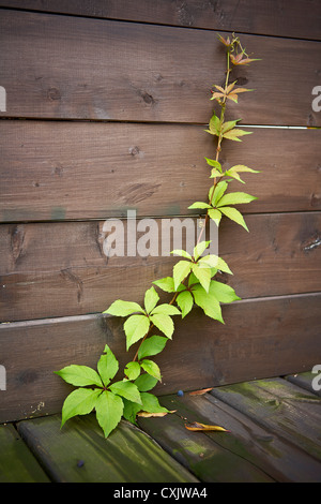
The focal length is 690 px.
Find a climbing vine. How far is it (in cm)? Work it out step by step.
Location: (179, 285)
Opposite edges: (105, 433), (253, 60)
Span in the image = sqrt((253 - 105)^2 + (433 - 60)^2) = 401 px
True span ≈ 52.2 cm
Distance = focal length * true span / span in the image = 690 * 52.2 / 401 = 89.8 cm
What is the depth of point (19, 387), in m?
0.891
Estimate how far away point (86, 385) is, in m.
0.887
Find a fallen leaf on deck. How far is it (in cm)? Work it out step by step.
Location: (204, 427)
Opposite edges: (185, 426), (229, 431)
Span in the image = sqrt((229 - 185)^2 + (431 - 426)^2) = 44 px
True span ≈ 5.6 cm
Distance = focal length * true span / span in the image = 690 * 5.6 / 44 = 87.8 cm
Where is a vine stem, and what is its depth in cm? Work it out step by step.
Location: (214, 186)
Opposite edges: (133, 361), (229, 53)
Span in the image = sqrt((229 - 133)^2 + (361 - 53)^2) = 323 px
True span ≈ 43.6 cm
Distance = focal length * true span / span in the image = 690 * 43.6 / 323 = 93.1 cm
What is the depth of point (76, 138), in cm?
88.3
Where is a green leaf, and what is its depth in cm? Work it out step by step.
Location: (79, 375)
Opposite edges: (56, 371), (101, 380)
Span in the image = sqrt((101 - 56)^2 + (380 - 371)^2) = 46 px
True span ≈ 5.8 cm
Distance = focal length * true span / span in the image = 690 * 5.8 / 46 = 87.0 cm
